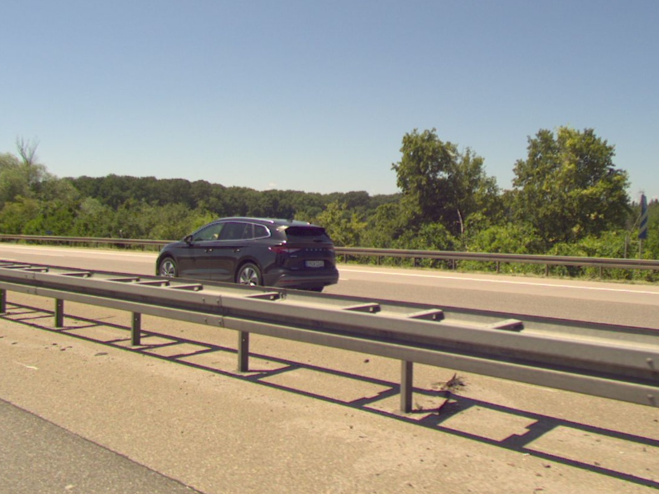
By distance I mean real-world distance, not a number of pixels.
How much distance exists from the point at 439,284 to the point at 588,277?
1416 centimetres

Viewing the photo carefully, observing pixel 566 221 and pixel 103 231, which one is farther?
pixel 103 231

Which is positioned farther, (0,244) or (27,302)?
(0,244)

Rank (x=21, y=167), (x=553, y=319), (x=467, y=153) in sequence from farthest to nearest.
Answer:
(x=21, y=167)
(x=467, y=153)
(x=553, y=319)

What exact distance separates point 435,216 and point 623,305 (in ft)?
67.4

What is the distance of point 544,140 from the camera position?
2902 centimetres

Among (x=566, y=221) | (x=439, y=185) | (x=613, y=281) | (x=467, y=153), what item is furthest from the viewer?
(x=467, y=153)

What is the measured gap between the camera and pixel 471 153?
33957 millimetres

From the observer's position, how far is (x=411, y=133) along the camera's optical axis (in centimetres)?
3290

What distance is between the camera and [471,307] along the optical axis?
1232 centimetres

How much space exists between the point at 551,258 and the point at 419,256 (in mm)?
13756

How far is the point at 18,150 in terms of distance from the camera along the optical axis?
3023 inches

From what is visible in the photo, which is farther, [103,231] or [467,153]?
[103,231]

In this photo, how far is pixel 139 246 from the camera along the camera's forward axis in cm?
4173

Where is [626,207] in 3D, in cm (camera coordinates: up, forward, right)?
(169, 2767, 1331)

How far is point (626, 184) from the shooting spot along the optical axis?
27209 millimetres

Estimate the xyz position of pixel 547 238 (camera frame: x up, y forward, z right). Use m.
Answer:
(0.40, 29.00, 10.17)

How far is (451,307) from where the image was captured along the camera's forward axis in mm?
12119

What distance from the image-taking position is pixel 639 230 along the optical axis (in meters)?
24.5

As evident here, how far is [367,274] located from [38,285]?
479cm

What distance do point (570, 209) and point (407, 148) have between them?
915 cm

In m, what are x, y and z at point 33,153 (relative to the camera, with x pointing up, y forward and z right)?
(11.03, 77.48, -35.32)

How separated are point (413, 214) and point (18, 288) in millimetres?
24951
